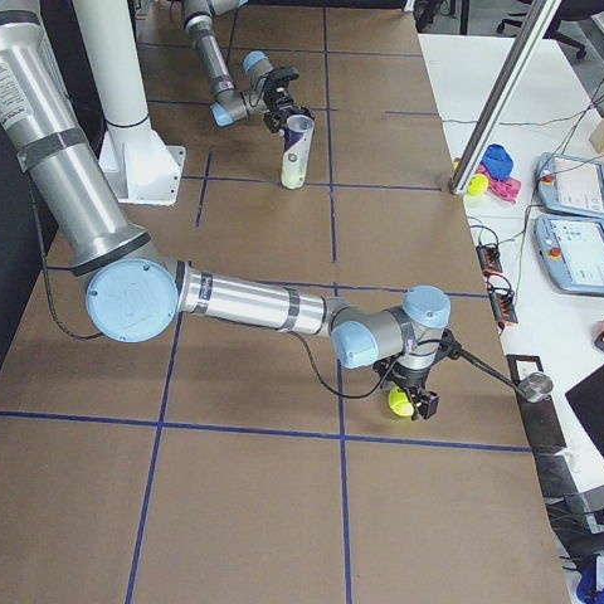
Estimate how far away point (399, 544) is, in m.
0.891
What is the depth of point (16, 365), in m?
1.107
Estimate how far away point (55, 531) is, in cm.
90.6
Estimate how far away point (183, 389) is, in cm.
107.2
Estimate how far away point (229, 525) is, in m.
0.910
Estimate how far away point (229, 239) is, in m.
1.340
